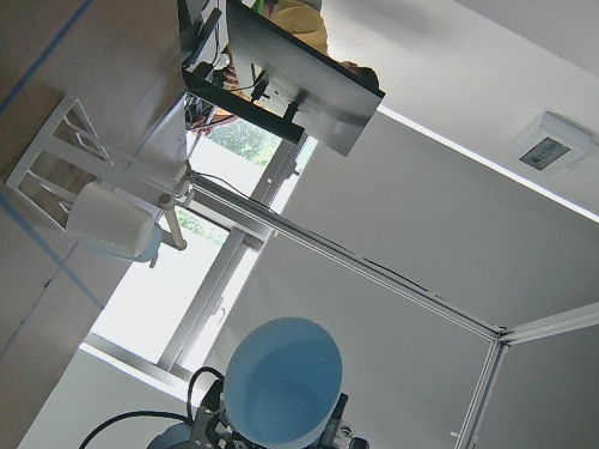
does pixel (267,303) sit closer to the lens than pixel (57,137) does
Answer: no
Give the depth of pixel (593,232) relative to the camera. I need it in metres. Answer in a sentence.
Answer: Looking through the camera, pixel (593,232) is about 2.9 m away.
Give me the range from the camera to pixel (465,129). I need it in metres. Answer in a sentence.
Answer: The camera sees pixel (465,129) at a depth of 2.9 m.
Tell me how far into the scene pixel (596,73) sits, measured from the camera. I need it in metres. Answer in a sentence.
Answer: From the lens, pixel (596,73) is about 2.2 m away.
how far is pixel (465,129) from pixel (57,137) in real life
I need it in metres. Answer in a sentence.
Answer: The estimated distance from pixel (465,129) to pixel (57,137) is 2.5 m.
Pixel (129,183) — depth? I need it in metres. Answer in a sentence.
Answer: The picture puts pixel (129,183) at a depth of 0.7 m.
